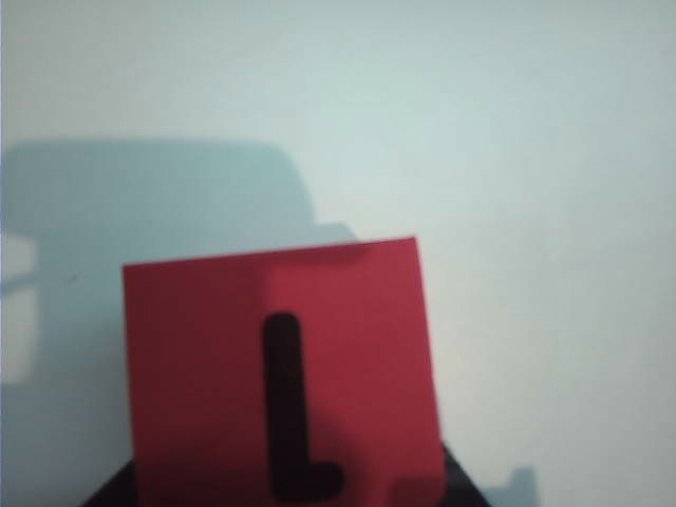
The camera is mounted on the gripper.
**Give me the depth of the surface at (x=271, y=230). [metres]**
approx. 0.134 metres

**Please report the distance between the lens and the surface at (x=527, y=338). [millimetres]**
approx. 137 millimetres

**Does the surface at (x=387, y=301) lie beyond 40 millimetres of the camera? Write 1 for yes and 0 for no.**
1

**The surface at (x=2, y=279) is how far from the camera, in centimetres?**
approx. 12.8 centimetres

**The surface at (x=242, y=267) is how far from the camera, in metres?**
approx. 0.079 metres

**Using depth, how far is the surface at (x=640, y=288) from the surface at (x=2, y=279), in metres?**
approx. 0.177 metres

